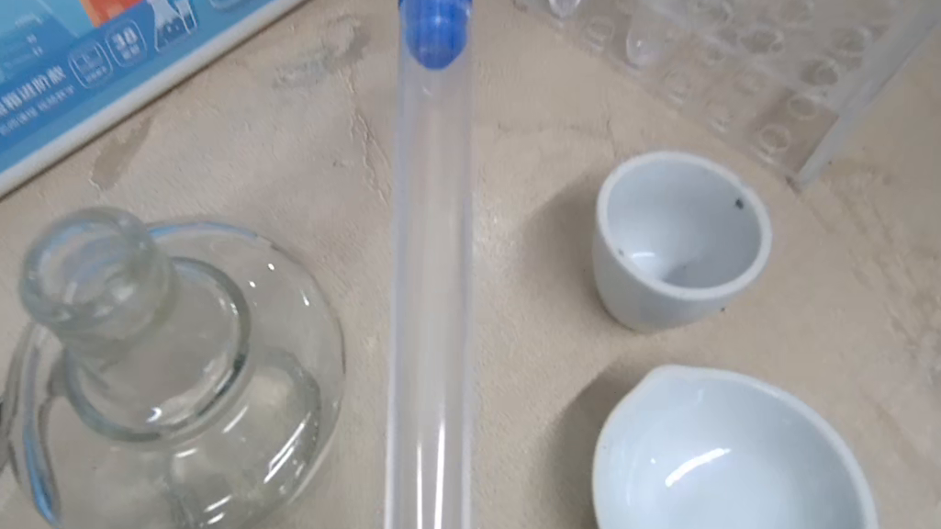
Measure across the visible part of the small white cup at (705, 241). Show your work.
Actual span ≈ 4.7 cm
Opposite edges: (592, 241), (771, 241)
Span in the image = 771 - 592 = 179 px
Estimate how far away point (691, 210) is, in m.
0.182
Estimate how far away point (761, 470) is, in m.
0.161
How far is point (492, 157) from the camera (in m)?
0.224
